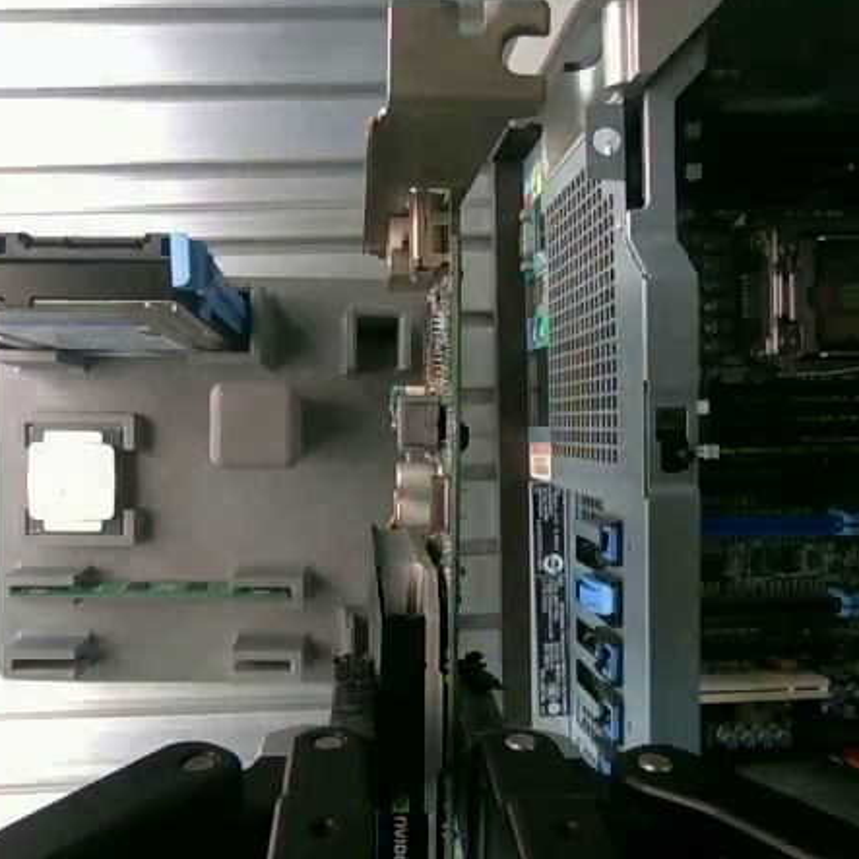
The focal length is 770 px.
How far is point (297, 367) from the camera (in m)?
0.395
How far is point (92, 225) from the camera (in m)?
0.395
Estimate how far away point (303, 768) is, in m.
0.098
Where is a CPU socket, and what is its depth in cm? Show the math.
Location: (850, 282)
Endpoints: (850, 218), (850, 355)
Span in the image = 355 - 218 = 137 px
Real span ≈ 7.0 cm
Depth = focal length * real span / span in the image = 770 * 7.0 / 137 = 39.3 cm
